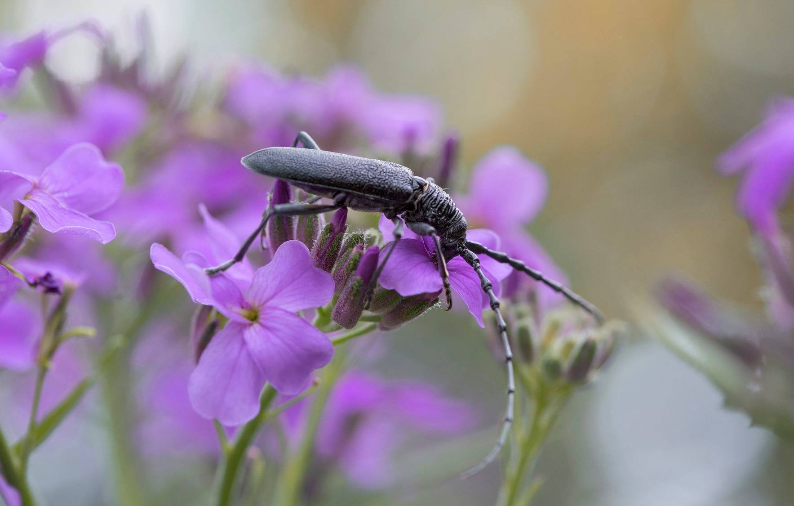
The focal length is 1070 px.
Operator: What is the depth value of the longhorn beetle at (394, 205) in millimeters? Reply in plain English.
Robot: From the lens, the longhorn beetle at (394, 205) is about 105 mm away.
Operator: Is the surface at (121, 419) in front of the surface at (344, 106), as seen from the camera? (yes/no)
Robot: Yes
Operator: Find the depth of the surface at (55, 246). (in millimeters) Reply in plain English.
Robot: Seen from the camera, the surface at (55, 246) lies at a depth of 134 mm.
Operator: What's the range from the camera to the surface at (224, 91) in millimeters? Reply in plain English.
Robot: The range from the camera to the surface at (224, 91) is 155 mm.
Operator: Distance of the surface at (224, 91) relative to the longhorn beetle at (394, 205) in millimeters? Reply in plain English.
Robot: The segment joining the longhorn beetle at (394, 205) and the surface at (224, 91) has a length of 59 mm.
